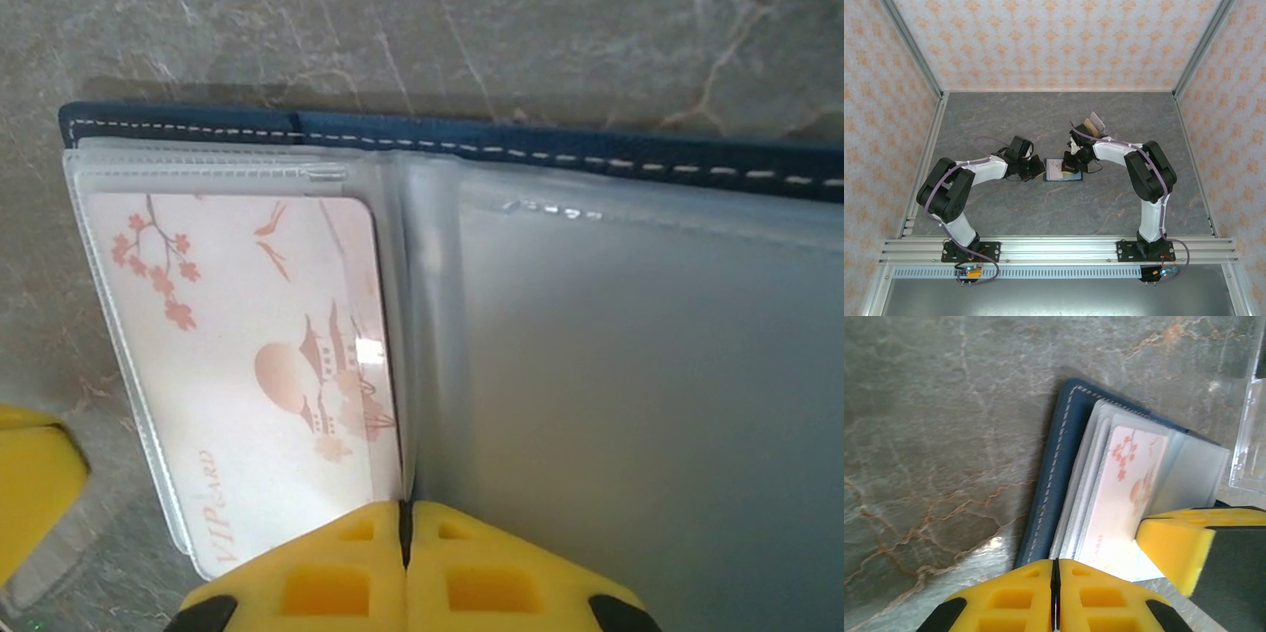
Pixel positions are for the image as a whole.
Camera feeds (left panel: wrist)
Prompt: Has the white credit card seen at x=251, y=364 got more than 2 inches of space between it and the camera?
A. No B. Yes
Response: B

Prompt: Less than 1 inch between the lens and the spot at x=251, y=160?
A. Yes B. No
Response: B

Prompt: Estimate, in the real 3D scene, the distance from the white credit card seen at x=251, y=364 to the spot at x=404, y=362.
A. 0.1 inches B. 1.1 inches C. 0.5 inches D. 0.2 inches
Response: B

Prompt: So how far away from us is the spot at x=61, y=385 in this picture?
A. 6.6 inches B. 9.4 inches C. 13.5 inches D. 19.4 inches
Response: A

